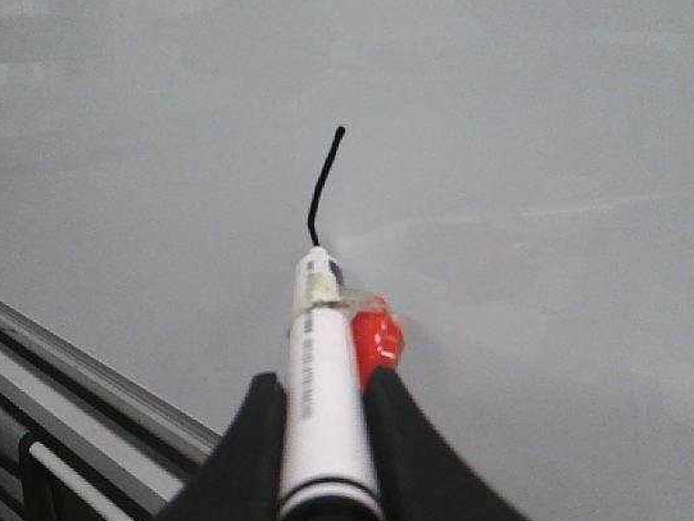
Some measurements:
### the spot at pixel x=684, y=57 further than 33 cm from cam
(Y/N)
N.

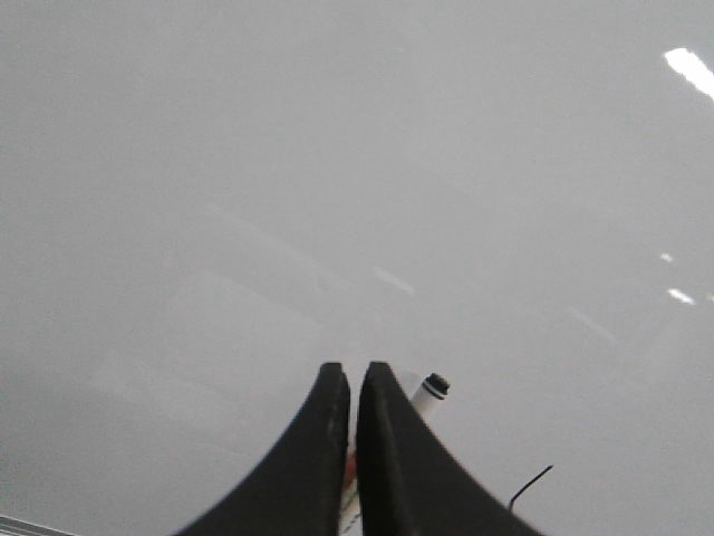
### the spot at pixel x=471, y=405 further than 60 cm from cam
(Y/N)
N.

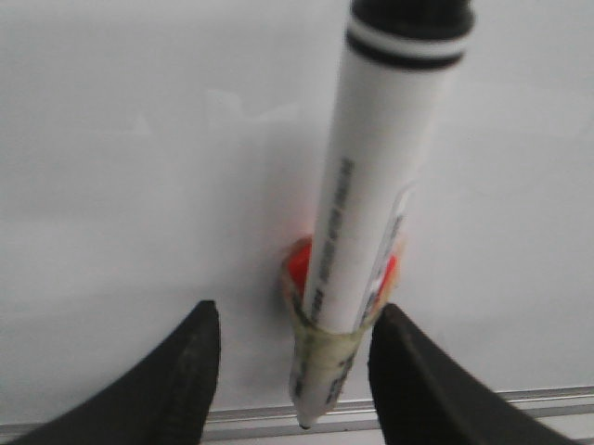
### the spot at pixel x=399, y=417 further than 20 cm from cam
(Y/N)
N.

